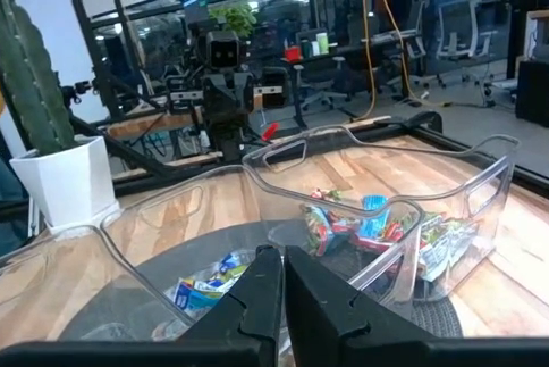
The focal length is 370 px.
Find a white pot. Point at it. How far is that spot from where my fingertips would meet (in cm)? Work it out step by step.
Where the fingertips would meet: pixel (289, 265), depth ≈ 10.9 cm
White pot: pixel (65, 177), depth ≈ 57.0 cm
Ahead = object depth - fingertip depth = 57.0 - 10.9 = 46.1 cm
Right of the fingertips ≈ -30.2 cm
Down from the fingertips ≈ -5.7 cm
Distance = √(ahead² + right² + down²) = √(46.1² + (-30.2)² + (-5.7)²) = 55.4 cm
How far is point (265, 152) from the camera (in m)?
0.75
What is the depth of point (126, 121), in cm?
179.1
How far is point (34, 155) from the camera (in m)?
0.64
